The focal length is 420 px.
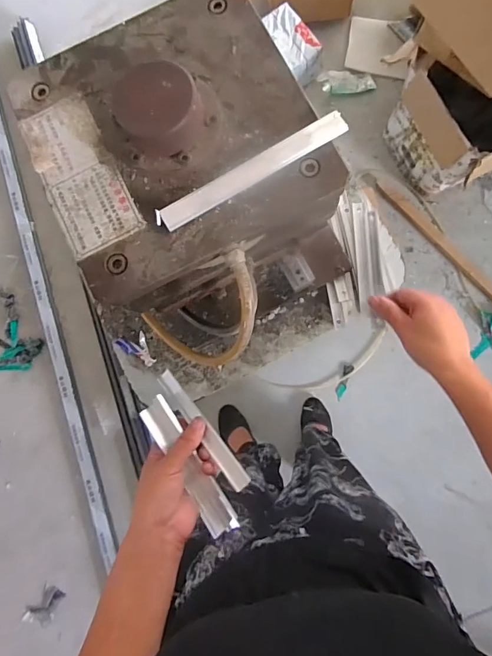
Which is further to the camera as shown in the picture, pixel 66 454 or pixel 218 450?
pixel 66 454

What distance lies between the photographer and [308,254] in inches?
21.04

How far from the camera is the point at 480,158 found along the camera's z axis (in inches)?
43.45

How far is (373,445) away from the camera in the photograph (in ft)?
4.863

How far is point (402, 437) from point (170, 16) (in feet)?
4.665

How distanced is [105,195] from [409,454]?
4.610 ft

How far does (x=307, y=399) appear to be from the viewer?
1401 mm

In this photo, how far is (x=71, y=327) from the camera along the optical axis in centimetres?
153.7

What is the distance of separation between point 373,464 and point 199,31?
4.696 ft

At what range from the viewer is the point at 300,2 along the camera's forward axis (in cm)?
142.3

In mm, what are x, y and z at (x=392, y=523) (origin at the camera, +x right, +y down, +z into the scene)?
(193, 254, 581)

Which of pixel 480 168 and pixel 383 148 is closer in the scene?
pixel 480 168

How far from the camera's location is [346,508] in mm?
586

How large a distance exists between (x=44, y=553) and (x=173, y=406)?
1.285m

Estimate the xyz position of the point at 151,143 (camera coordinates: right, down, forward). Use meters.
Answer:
(-0.074, -0.145, 0.316)

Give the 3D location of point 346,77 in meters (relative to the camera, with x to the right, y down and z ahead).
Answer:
(0.378, -0.946, 1.481)

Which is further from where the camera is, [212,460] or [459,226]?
[459,226]

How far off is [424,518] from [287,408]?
0.579 metres

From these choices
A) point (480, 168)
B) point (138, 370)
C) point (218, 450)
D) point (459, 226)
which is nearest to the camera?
point (218, 450)

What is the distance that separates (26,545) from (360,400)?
1.206m

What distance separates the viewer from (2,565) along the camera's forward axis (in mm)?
1495

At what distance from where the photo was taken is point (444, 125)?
114.9 centimetres

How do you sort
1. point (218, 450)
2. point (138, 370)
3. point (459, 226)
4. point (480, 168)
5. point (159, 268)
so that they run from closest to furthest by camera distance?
point (159, 268), point (218, 450), point (138, 370), point (480, 168), point (459, 226)
